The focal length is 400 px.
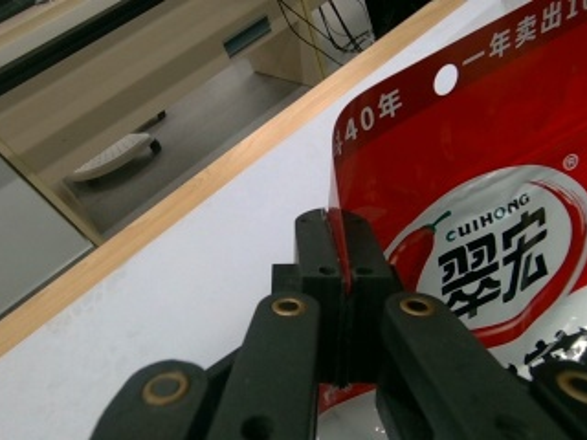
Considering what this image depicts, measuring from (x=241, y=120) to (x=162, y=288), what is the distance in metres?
1.55

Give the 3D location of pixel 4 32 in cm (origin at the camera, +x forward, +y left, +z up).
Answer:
(109.0, 80.9, 52.7)

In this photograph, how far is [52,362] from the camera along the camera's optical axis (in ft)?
1.12

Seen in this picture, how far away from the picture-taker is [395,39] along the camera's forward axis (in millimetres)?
594

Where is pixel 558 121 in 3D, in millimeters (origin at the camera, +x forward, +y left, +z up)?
(123, -81, 30)

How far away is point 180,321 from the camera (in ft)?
1.07

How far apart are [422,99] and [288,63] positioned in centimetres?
188.2

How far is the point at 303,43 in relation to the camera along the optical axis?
1674 mm

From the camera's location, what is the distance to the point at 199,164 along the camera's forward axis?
5.497 ft

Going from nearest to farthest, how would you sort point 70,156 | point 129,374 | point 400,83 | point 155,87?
point 400,83, point 129,374, point 70,156, point 155,87

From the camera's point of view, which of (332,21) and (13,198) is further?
(332,21)

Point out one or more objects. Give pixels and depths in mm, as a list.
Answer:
- chilli graphic [413,257]: 132 mm

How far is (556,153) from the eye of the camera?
128 mm

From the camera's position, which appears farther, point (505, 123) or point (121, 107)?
point (121, 107)

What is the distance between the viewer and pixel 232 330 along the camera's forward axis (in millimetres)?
304

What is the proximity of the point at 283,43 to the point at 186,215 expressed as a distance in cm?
157.6

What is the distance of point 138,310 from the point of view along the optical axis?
0.35m

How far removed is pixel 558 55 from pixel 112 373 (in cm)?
34.0
